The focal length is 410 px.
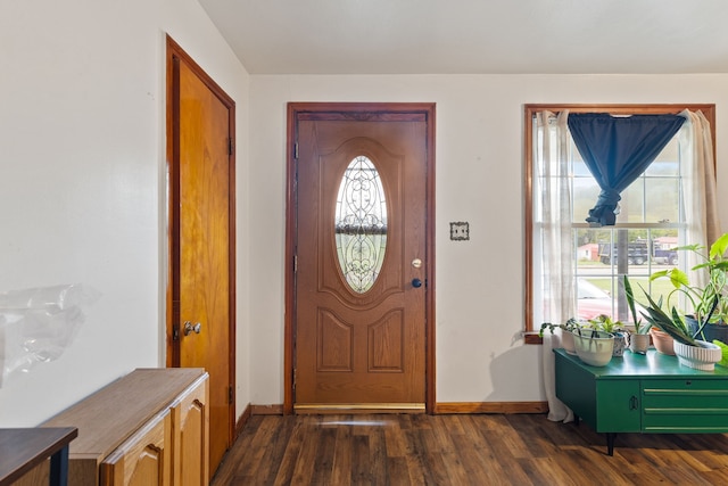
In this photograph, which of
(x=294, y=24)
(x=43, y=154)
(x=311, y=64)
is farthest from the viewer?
(x=311, y=64)

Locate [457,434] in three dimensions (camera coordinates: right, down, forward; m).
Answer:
(0.62, 1.25, 2.67)

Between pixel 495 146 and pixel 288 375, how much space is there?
225 centimetres

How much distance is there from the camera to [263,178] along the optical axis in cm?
297

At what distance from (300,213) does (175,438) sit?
1.97m

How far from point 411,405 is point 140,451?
7.53ft

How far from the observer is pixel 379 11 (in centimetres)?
213

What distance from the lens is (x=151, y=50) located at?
5.28ft

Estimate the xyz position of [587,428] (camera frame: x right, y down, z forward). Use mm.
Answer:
(1496, 1241, 2723)

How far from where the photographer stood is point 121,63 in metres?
1.40

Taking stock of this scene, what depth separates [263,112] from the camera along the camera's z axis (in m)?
2.97

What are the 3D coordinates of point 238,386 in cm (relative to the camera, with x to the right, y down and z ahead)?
(-84, 95, 271)

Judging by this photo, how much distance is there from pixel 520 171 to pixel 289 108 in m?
1.75

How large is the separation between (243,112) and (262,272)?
115cm

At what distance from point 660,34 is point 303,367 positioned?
309 centimetres

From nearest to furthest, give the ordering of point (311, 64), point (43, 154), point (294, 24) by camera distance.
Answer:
1. point (43, 154)
2. point (294, 24)
3. point (311, 64)

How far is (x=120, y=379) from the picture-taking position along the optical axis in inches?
54.1

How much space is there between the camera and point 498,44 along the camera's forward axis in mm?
2510

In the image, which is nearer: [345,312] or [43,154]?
[43,154]

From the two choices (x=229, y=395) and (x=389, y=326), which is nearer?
(x=229, y=395)

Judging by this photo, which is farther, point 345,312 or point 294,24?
point 345,312

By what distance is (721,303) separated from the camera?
2.68 meters

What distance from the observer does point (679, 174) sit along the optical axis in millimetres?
3018
